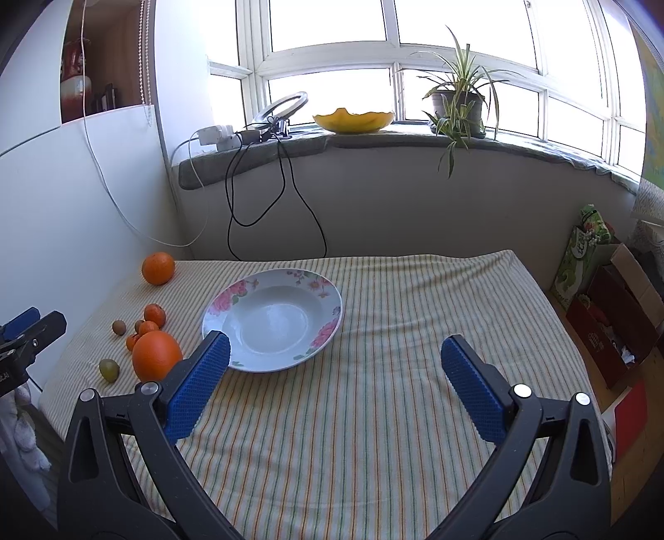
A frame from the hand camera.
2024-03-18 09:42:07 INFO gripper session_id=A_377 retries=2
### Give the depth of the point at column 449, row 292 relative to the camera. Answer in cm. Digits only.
33.3

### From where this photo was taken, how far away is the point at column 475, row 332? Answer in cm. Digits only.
26.7

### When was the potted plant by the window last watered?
Can't tell from the photo.

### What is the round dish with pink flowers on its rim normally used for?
Serving food

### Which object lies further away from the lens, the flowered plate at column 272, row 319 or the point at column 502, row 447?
flowered plate at column 272, row 319

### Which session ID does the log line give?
The session ID in the log line is A_377.

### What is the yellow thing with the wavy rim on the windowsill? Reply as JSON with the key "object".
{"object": "bowl"}

